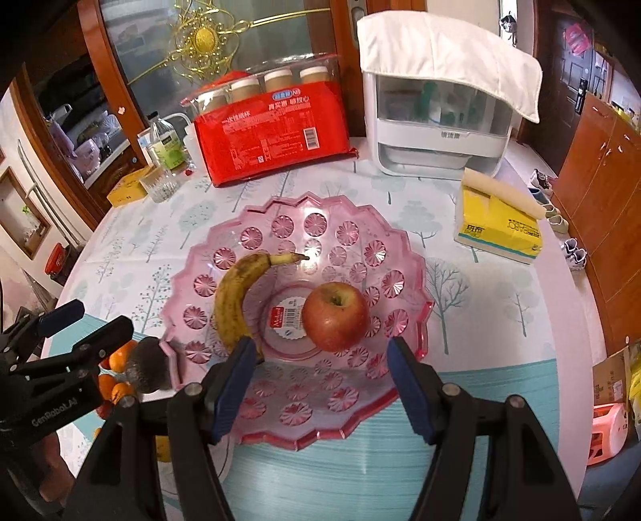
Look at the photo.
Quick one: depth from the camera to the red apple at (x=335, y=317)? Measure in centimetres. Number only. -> 20.8
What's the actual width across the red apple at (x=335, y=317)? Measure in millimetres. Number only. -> 62
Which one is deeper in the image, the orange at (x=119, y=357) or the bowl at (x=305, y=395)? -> orange
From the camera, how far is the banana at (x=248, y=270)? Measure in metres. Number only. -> 0.270
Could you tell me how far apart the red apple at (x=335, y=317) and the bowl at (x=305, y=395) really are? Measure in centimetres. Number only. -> 7.8
